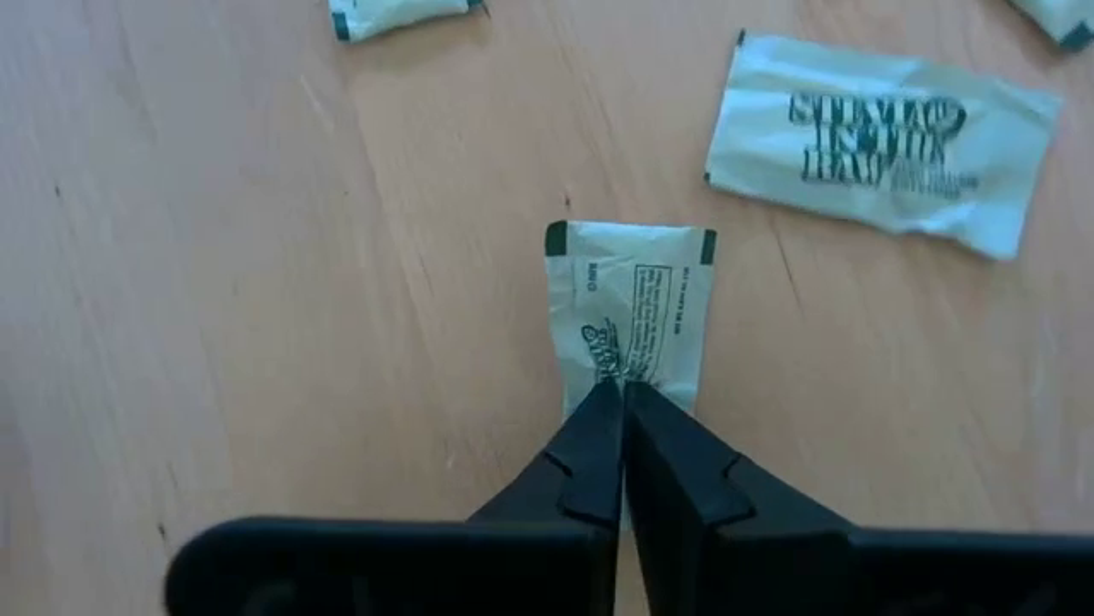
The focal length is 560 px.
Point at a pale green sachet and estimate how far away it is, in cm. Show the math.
Position in the image: (891, 142)
Edge pixels: (724, 99), (1037, 179)
Span in the image = √((1037 − 724)² + (179 − 99)²) = 323 px
Physical span ≈ 6.0 cm
Depth = focal length × physical span / span in the image = 560 × 6.0 / 323 = 10.4 cm
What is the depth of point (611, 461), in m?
0.073
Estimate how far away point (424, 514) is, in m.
0.111
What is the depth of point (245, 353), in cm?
11.5
